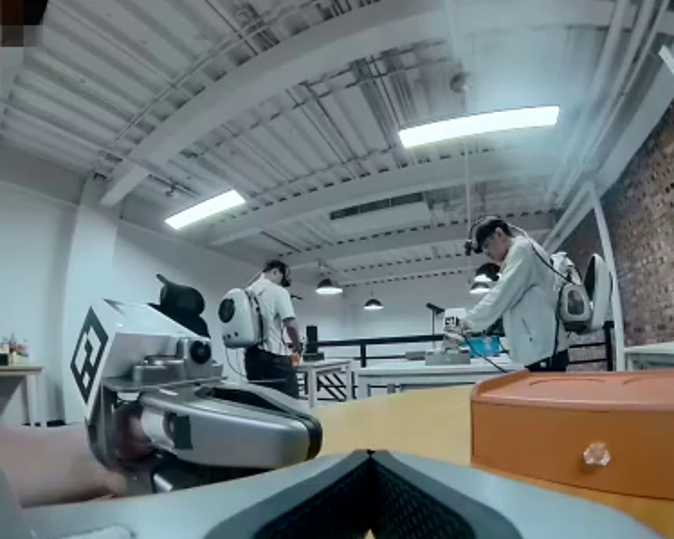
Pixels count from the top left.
Question: Say the depth of the point at (518, 282). Use cm.
Answer: 102.3

Question: Tell me the distance between the camera and the point at (516, 357). Use cm.
Answer: 102.1

Question: I'd like the distance from the camera to the point at (175, 305). Use cm.
Answer: 129.4

